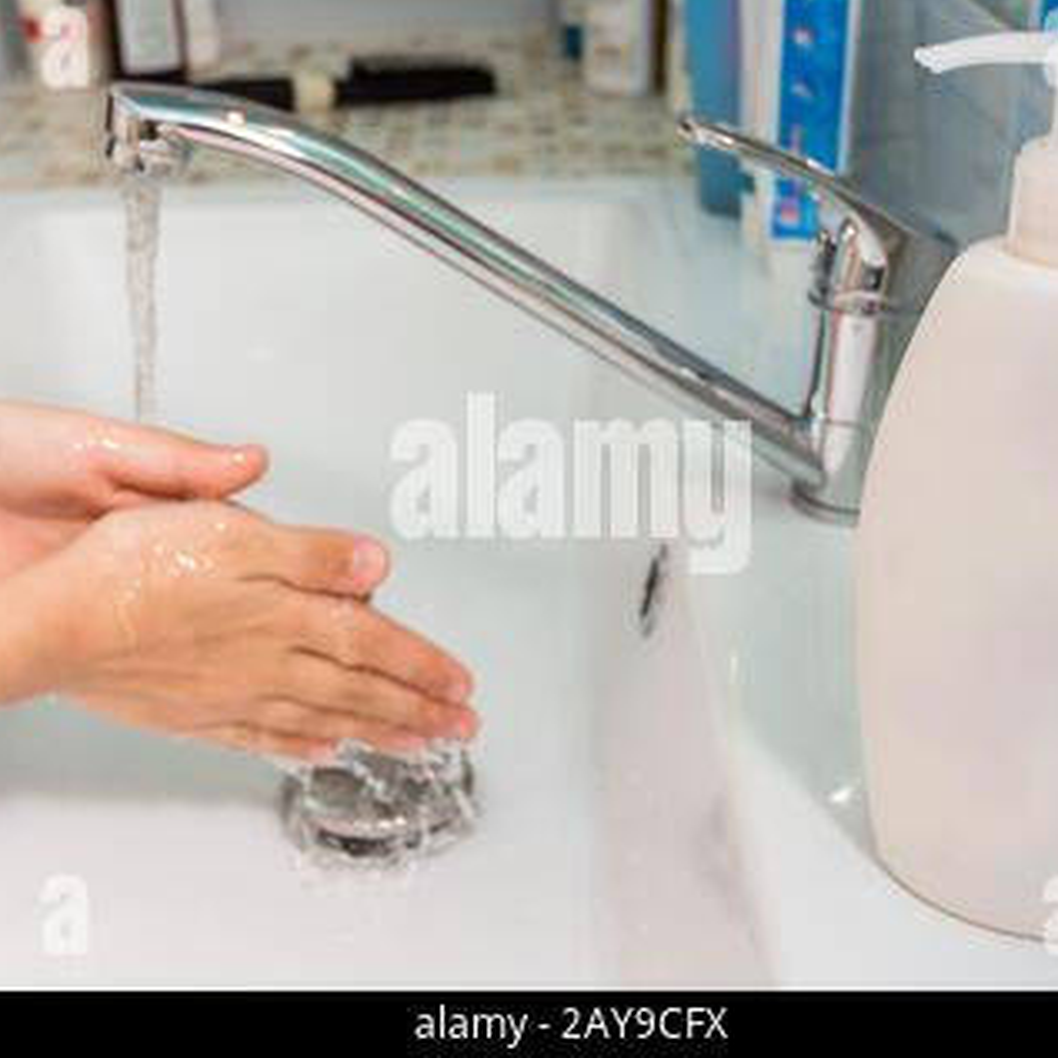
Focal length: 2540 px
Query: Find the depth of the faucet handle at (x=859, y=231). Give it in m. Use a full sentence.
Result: In camera coordinates, the faucet handle at (x=859, y=231) has a depth of 0.712 m.
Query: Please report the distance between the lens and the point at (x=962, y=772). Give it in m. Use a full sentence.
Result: The picture puts the point at (x=962, y=772) at a depth of 0.552 m.
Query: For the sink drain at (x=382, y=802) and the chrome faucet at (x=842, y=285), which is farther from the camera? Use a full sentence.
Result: Of the sink drain at (x=382, y=802) and the chrome faucet at (x=842, y=285), the one farther from the camera is the sink drain.
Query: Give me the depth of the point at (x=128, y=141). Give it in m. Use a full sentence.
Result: The point at (x=128, y=141) appears at a camera distance of 0.719 m.
